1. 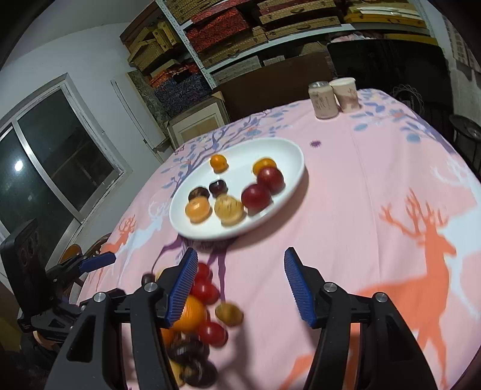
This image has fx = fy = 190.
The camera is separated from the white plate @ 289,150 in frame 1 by 12 inches.
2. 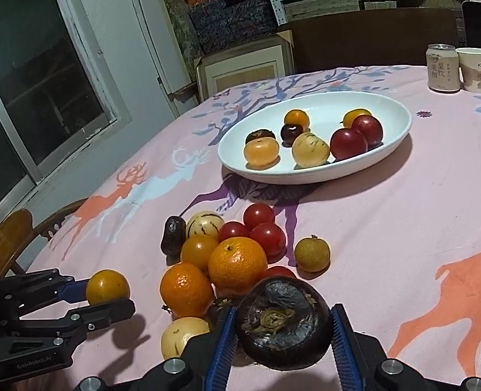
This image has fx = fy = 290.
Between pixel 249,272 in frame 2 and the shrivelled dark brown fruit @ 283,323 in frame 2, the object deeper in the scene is pixel 249,272 in frame 2.
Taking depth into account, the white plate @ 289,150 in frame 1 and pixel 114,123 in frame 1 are 61 inches apart.
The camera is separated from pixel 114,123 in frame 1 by 46 inches.
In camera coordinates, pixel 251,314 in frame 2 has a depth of 4 inches.
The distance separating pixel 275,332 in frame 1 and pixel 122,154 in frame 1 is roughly 64 inches.
